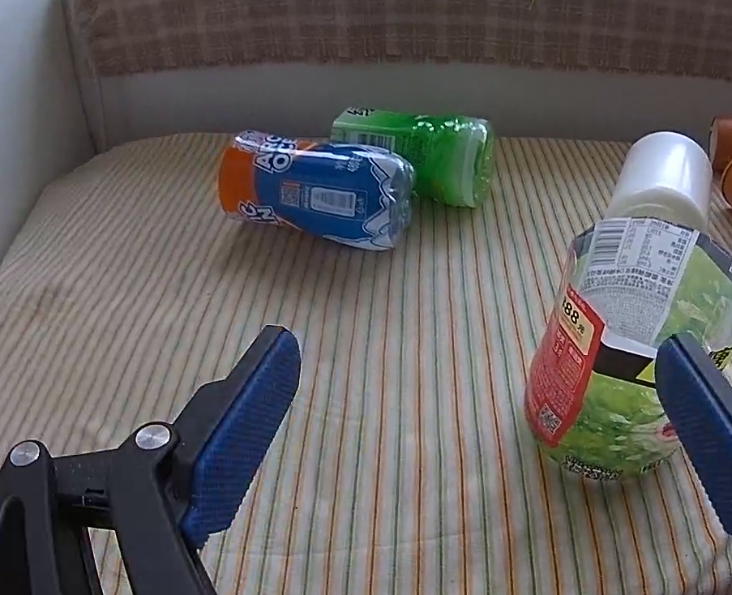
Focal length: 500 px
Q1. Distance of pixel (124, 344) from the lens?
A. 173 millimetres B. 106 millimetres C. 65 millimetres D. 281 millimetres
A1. D

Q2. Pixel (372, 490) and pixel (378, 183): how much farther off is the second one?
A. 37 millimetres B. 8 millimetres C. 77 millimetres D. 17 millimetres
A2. C

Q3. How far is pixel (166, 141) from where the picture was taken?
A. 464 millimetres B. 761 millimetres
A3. A

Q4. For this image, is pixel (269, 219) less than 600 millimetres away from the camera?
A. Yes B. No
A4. A

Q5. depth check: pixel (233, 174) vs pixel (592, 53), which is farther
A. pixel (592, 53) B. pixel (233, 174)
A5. A

